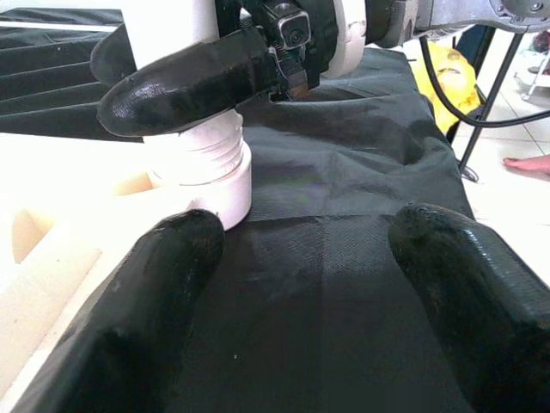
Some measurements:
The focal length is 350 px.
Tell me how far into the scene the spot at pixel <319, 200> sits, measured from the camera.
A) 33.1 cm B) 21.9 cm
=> B
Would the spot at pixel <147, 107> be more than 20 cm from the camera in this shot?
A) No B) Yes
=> A
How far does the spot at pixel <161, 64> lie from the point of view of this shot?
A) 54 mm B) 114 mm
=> B
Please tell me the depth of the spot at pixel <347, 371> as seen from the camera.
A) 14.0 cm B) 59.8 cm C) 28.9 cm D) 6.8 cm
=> A
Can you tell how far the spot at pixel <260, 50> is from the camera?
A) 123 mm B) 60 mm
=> A
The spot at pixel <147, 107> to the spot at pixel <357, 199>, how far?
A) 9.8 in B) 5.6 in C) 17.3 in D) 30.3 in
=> B
